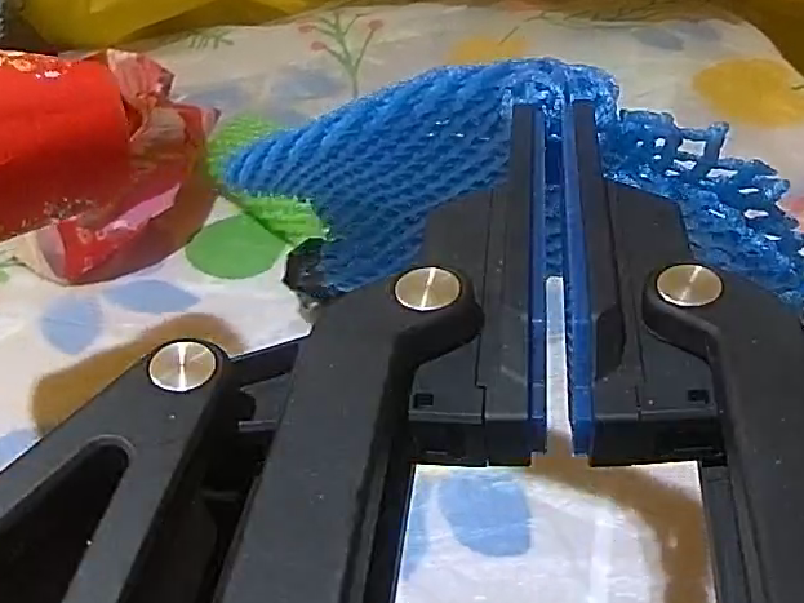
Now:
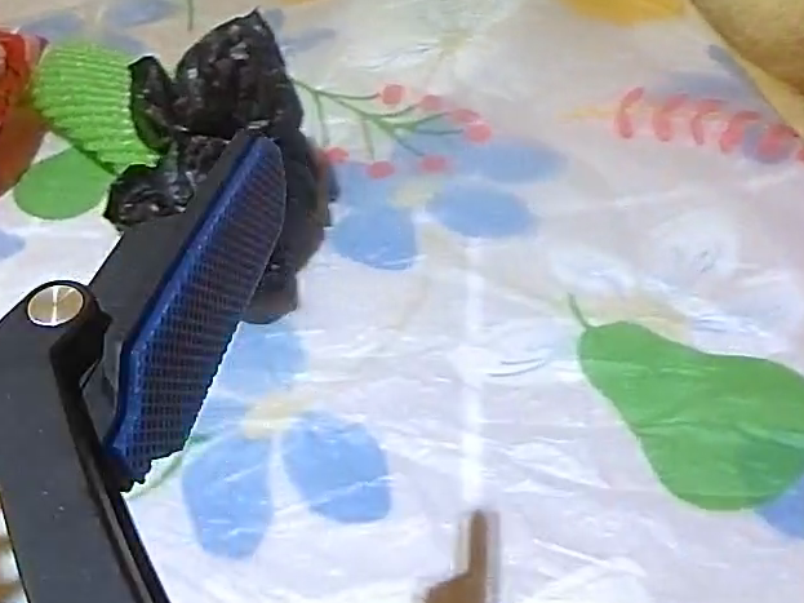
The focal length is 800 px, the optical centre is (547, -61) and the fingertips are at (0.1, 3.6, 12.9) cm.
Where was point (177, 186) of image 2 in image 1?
[355, 261]
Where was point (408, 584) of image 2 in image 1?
out of view
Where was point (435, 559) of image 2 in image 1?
[569, 590]
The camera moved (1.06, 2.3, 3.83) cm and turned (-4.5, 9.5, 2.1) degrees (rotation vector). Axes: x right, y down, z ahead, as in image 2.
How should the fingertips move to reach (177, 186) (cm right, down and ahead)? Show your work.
In image 1: (355, 261)
Lens distortion: too large to triangulate
Depth by eye: about 25.7 cm
Right of the camera: about -13.4 cm
Down from the camera: about 8.9 cm
Offset = (right, down, depth) - fingertips = (-13.4, 8.9, 25.7) - (0.1, 3.6, 12.9) = (-13.5, 5.3, 12.8) cm
Between the fingers? no
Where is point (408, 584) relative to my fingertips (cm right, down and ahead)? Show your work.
In image 1: out of view, so can't triangulate
Depth by eye: about 15.2 cm
Right of the camera: about -3.5 cm
Down from the camera: about 16.4 cm
Offset = (right, down, depth) - fingertips = (-3.5, 16.4, 15.2) - (0.1, 3.6, 12.9) = (-3.6, 12.8, 2.3) cm
Between the fingers? no
